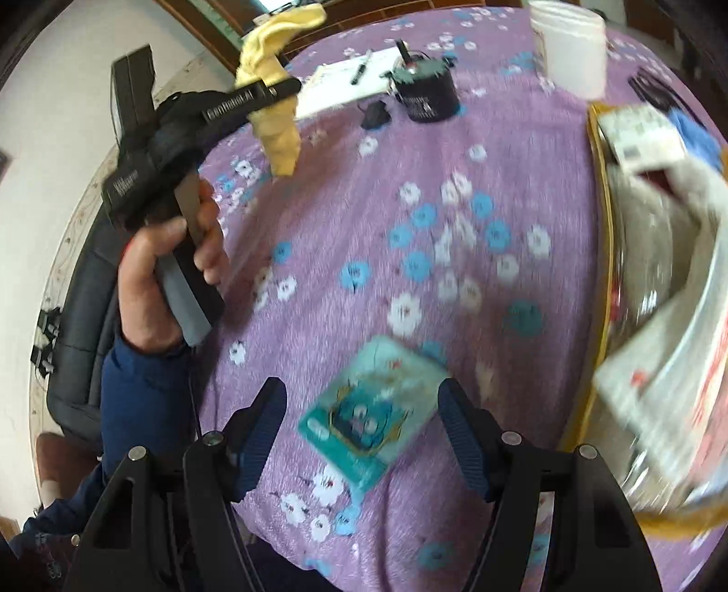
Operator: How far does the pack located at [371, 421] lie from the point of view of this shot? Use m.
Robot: 0.156
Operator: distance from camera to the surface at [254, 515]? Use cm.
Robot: 16.1
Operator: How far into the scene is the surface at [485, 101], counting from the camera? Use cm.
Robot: 21.3
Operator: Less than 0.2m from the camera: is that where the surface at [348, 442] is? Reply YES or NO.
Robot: YES
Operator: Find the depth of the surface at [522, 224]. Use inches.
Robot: 6.4
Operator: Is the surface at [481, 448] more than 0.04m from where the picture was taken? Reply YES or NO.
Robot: YES
